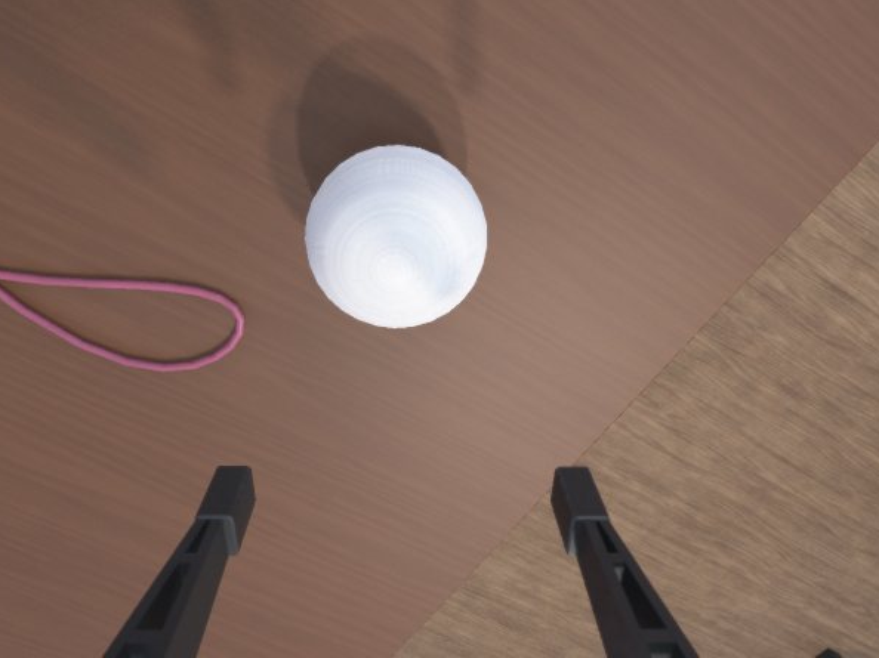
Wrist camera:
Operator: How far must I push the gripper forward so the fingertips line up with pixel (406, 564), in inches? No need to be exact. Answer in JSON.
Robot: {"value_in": 5}
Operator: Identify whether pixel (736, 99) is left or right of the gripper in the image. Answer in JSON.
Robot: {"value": "right"}
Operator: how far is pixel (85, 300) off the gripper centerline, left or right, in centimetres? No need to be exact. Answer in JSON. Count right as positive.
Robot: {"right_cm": -15}
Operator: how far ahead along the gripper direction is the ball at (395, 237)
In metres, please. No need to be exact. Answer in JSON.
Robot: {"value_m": 0.06}
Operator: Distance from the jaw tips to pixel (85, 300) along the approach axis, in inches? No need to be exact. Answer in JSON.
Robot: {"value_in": 5}
